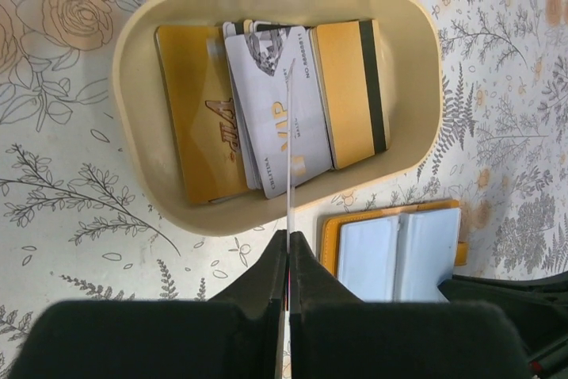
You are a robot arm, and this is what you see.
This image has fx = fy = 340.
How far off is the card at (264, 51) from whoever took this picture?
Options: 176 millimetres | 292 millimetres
176 millimetres
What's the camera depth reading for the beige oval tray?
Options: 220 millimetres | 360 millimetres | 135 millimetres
220 millimetres
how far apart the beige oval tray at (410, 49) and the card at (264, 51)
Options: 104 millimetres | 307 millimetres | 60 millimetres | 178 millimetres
104 millimetres
